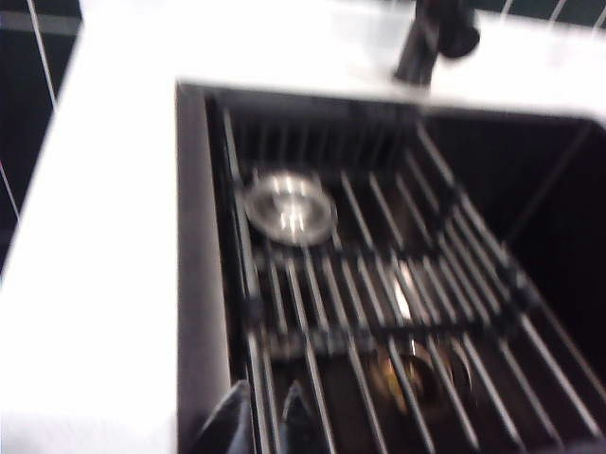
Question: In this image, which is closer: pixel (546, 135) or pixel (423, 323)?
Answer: pixel (423, 323)

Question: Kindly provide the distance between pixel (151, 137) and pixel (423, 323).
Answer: 254 mm

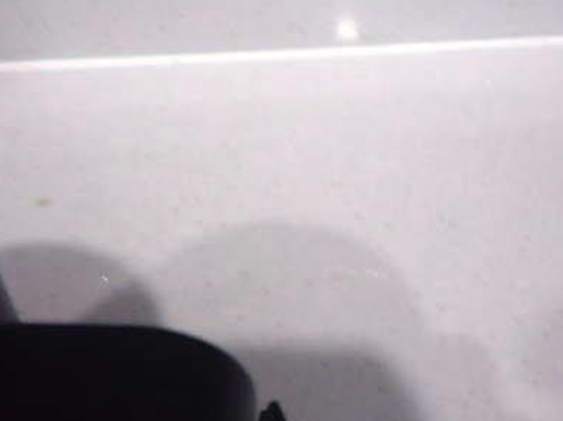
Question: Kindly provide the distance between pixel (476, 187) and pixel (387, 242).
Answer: 46 mm

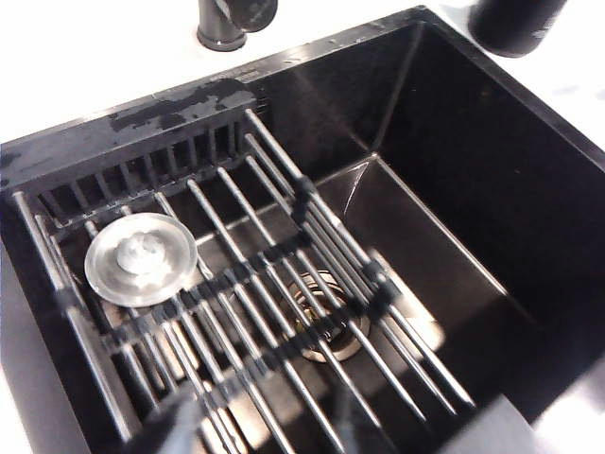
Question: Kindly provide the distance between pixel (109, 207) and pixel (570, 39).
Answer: 540 mm

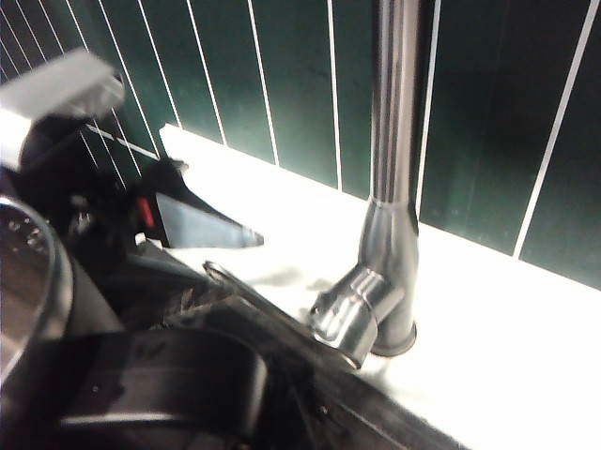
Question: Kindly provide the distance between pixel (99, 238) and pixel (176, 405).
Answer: 189 mm

